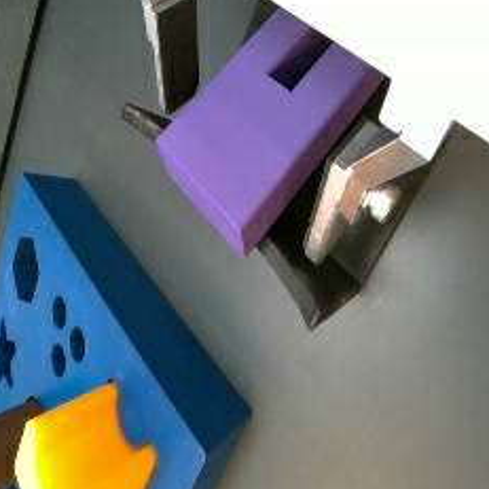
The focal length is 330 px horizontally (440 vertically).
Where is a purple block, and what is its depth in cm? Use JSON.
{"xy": [244, 147], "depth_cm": 13.4}
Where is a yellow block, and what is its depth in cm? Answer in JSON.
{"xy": [81, 445], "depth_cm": 18.2}
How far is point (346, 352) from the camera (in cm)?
17.7
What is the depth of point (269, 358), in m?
0.202
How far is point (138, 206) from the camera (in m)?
0.266
